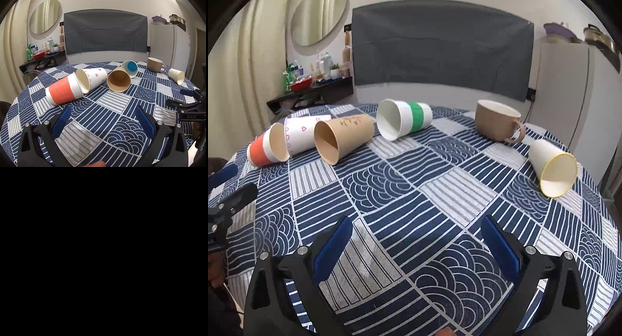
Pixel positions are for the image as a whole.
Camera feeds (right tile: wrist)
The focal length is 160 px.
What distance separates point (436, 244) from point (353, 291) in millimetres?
86

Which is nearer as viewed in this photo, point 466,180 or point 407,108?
point 466,180

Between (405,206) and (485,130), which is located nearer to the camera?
(405,206)

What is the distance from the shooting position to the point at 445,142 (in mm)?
285

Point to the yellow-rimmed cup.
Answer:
[553,166]

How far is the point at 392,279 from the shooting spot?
108mm

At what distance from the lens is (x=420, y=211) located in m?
0.164

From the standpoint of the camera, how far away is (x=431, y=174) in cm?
21.1

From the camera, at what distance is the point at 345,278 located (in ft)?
0.337

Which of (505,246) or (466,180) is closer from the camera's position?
(505,246)

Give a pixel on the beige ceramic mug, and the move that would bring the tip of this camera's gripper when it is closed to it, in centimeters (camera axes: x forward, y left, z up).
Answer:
[497, 120], offset (13.3, -15.7, 13.5)

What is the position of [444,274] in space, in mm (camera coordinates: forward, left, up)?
(112, -25, -86)

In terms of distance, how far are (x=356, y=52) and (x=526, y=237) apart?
3.920 ft

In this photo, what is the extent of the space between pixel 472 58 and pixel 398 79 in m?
0.476

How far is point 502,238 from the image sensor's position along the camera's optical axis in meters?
0.079

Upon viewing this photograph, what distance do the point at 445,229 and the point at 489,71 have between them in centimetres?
98.4

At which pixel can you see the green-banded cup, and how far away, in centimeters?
(404,121), 24.7 centimeters

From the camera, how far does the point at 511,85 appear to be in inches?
29.73

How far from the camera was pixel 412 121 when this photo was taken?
10.28 inches

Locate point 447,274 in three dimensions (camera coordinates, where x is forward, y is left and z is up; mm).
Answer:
(112, -28, -86)
